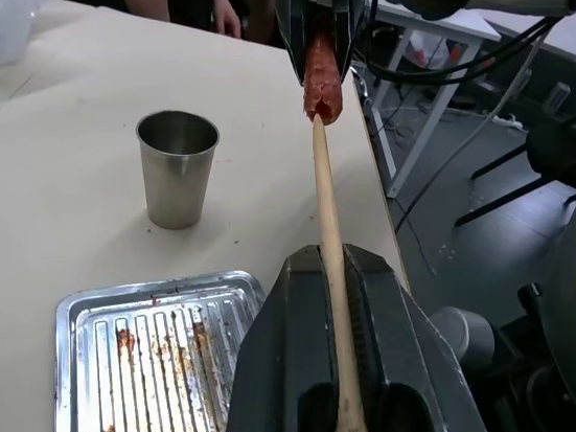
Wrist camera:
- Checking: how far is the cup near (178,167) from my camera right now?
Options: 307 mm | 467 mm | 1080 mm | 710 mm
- 307 mm
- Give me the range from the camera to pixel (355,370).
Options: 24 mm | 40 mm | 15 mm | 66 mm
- 66 mm
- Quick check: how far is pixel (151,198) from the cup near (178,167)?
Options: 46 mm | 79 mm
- 46 mm
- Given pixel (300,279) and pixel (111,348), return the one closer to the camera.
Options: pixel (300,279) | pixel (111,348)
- pixel (300,279)
